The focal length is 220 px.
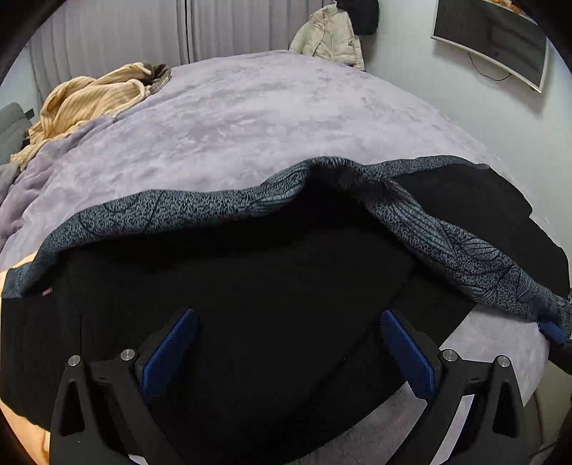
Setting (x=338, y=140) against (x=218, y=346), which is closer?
(x=218, y=346)

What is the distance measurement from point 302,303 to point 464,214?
196 mm

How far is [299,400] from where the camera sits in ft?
0.291

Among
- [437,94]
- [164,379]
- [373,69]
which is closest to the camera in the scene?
[164,379]

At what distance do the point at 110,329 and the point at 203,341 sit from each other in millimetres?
69

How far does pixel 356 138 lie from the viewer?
0.266 metres

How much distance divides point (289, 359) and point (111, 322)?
0.114 metres

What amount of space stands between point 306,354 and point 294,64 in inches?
37.46

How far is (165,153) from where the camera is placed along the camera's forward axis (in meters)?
0.256

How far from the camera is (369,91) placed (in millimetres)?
423

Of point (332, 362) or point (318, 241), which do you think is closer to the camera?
point (332, 362)

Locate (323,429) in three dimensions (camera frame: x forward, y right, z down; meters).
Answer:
(0.084, 0.018, 0.096)

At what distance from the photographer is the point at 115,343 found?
0.096 m

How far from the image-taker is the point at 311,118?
0.986 ft

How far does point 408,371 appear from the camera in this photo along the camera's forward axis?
0.231ft

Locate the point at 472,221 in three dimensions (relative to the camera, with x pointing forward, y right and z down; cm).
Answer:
(17.0, 19.0, -2.4)

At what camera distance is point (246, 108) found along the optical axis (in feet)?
1.057

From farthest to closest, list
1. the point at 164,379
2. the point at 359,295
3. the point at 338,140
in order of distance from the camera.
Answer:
1. the point at 338,140
2. the point at 359,295
3. the point at 164,379

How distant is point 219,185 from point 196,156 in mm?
77

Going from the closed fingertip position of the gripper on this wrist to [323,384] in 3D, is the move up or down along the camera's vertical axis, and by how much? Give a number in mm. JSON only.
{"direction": "down", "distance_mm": 37}

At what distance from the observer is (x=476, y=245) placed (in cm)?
11.7

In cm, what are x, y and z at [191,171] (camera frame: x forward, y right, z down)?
(22.5, -11.0, -8.3)

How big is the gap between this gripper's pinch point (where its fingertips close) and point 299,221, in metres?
0.054

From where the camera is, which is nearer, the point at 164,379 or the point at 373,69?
the point at 164,379

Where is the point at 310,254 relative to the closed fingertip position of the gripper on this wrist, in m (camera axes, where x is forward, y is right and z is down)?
(0.006, 0.014, -0.029)

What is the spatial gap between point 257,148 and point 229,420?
0.260m

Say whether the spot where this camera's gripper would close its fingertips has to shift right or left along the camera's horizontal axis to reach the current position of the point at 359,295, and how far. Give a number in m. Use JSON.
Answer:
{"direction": "right", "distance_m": 0.042}
